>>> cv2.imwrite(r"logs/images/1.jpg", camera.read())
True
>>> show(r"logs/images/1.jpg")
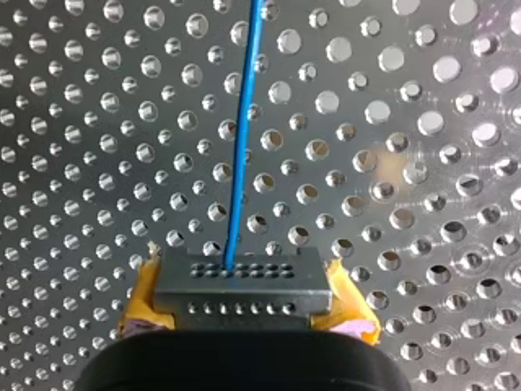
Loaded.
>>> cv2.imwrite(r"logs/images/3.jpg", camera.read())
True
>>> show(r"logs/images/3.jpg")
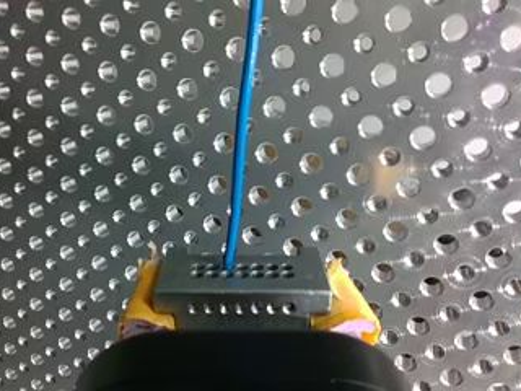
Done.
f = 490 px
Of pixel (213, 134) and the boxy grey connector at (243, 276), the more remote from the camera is pixel (213, 134).
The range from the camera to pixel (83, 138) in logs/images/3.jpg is 23.8 centimeters.
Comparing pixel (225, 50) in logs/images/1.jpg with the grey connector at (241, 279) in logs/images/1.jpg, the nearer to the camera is the grey connector at (241, 279) in logs/images/1.jpg.
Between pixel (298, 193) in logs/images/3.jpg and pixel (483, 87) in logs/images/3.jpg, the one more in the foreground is pixel (483, 87) in logs/images/3.jpg.
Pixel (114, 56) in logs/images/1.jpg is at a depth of 22.2 centimeters.
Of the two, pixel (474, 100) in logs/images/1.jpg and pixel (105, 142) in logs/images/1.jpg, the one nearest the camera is pixel (474, 100) in logs/images/1.jpg.
